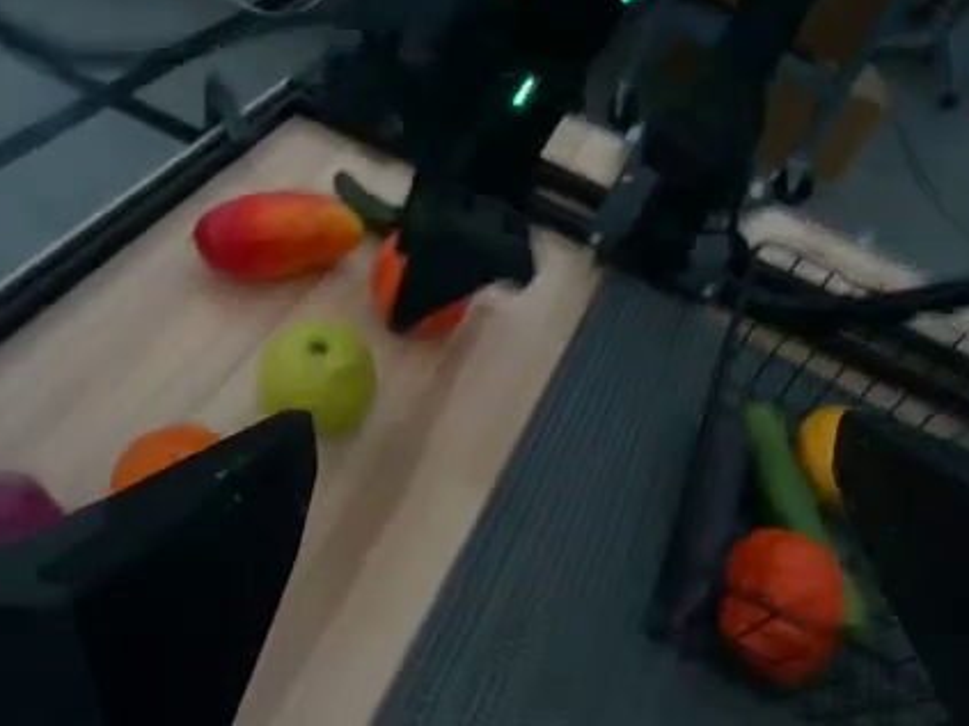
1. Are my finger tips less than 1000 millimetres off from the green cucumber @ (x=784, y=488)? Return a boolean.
true
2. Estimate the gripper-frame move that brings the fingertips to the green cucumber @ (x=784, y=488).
170 millimetres to the right; 224 millimetres down; 339 millimetres forward
